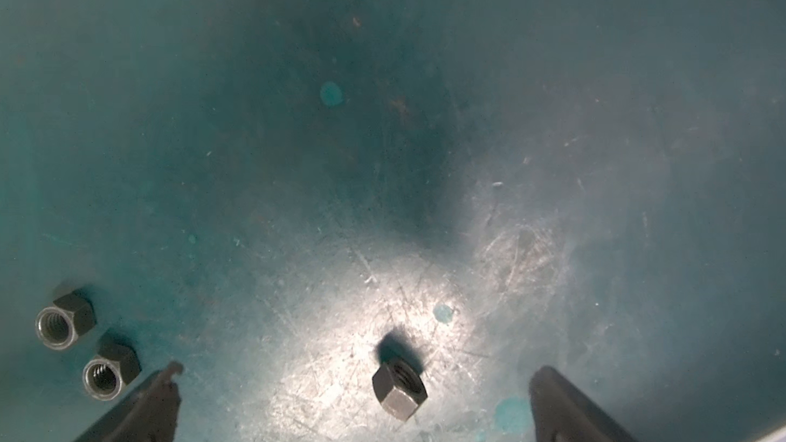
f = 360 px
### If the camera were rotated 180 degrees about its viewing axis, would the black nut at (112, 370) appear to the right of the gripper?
yes

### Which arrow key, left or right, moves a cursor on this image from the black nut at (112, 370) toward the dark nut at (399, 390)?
right

